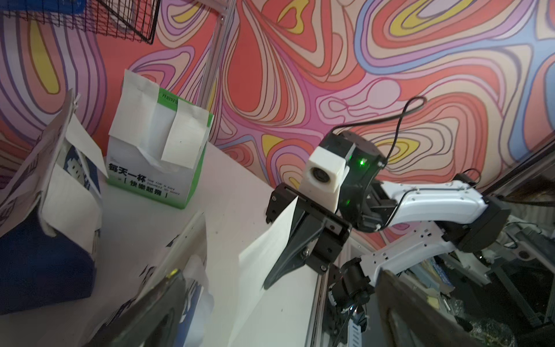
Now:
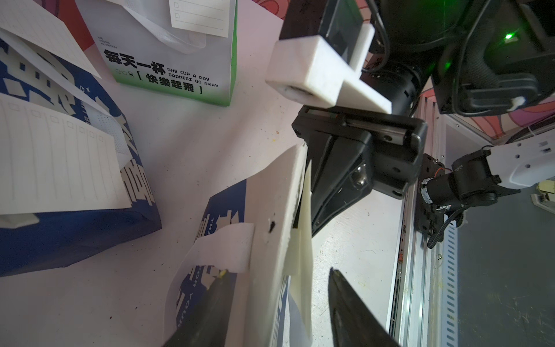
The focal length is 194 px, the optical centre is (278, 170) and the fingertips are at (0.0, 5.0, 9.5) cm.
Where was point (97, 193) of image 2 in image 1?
[82, 235]
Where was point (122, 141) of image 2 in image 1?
[100, 214]
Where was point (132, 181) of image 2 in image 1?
[93, 244]
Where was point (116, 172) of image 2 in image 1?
[94, 229]
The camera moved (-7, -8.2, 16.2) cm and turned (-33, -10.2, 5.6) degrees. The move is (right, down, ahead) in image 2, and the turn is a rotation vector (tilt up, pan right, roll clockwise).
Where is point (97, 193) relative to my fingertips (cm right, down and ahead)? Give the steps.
Match in image 1: (82, 235)
Lens distortion: small
With the camera's turn undone = (82, 235) rotated by (33, 10.2, -5.6) degrees = (148, 133)
Parallax in y = 133 − 193 = -60 px
Pixels from centre = 133 − 170 = -37 px
Depth = (focal length × move down − pixels from centre × move ahead) ÷ parallax = (194 × (-8.2) − (-37) × 16.2) ÷ (-60) = (-1590.8 − (-599.4)) ÷ (-60) = -991.4 ÷ (-60) = 16.5 cm
Right of the camera ≈ -15.4 cm
Down from the camera ≈ 1.8 cm
Offset = (right, down, depth) − fingertips = (-15.4, 1.8, 16.5) − (0.0, 5.0, 9.5) = (-15.4, -3.2, 7.0) cm
Is that point where the fingertips would close? no
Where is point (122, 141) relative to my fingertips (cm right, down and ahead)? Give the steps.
Match in image 1: (100, 214)
Lens distortion: small
With the camera's turn undone = (100, 214) rotated by (33, 10.2, -5.6) degrees = (152, 114)
Parallax in x = 152 − 122 = 30 px
Pixels from centre = 152 − 278 = -126 px
Depth = (focal length × move right − pixels from centre × move ahead) ÷ parallax = (194 × (-7) − (-126) × 16.2) ÷ 30 = (-1358 − (-2041.2)) ÷ 30 = 683.2 ÷ 30 = 22.8 cm
Right of the camera ≈ -18.4 cm
Down from the camera ≈ -3.2 cm
Offset = (right, down, depth) − fingertips = (-18.4, -3.2, 22.8) − (0.0, 5.0, 9.5) = (-18.4, -8.2, 13.3) cm
Is that point where the fingertips would close? no
